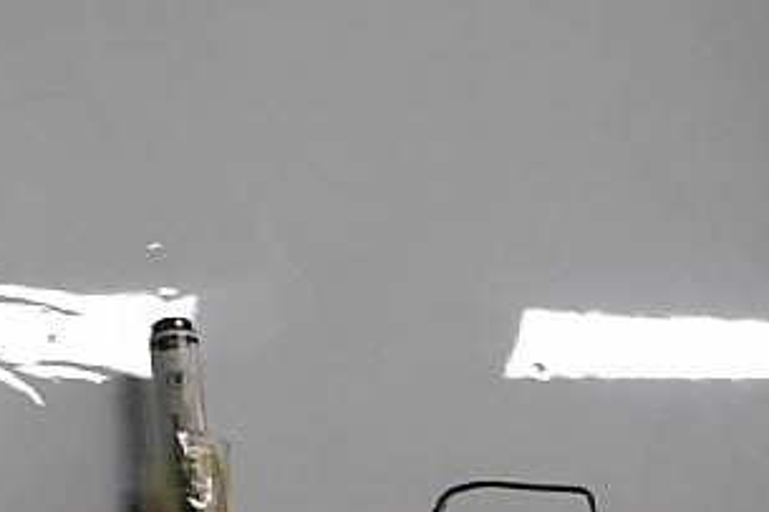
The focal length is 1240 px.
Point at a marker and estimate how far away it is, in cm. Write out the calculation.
Location: (192, 455)
Edges: (163, 484), (225, 473)
Size in the image = √((225 − 163)² + (484 − 473)²) = 63 px
Actual size ≈ 1.7 cm
Depth = focal length × actual size / size in the image = 1240 × 1.7 / 63 = 33.5 cm
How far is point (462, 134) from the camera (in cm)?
51.6
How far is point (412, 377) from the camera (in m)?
0.449
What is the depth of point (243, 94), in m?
0.466
